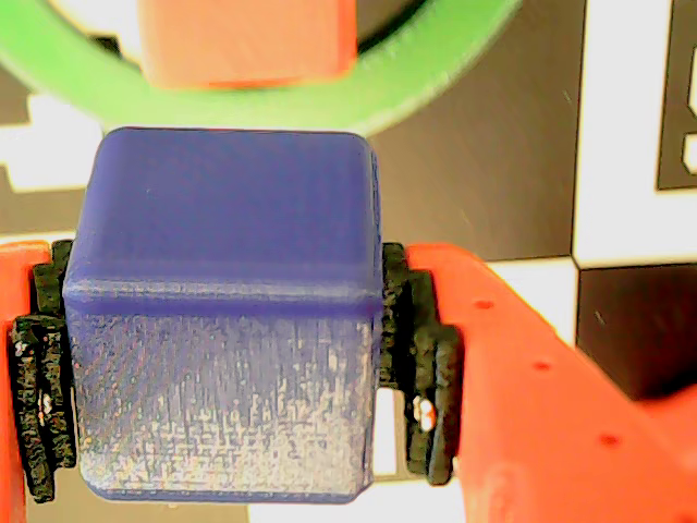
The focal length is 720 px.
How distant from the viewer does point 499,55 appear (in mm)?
128

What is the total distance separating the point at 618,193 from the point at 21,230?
0.394 feet

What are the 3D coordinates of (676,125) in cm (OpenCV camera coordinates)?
(6.0, -2.6, 13.7)

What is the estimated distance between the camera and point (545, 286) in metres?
0.153

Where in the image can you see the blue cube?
(222, 317)

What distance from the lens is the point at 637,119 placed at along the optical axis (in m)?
0.136

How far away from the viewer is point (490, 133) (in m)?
0.136

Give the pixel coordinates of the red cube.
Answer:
[249, 38]

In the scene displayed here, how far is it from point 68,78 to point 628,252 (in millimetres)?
116

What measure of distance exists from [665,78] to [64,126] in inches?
4.45

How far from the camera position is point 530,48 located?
12.8 centimetres

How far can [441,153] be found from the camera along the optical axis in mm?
137

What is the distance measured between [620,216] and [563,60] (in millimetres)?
36

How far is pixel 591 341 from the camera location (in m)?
0.161

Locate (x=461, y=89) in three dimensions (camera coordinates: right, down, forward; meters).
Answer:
(0.016, -0.031, 0.131)

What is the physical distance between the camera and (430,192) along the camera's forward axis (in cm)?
14.1
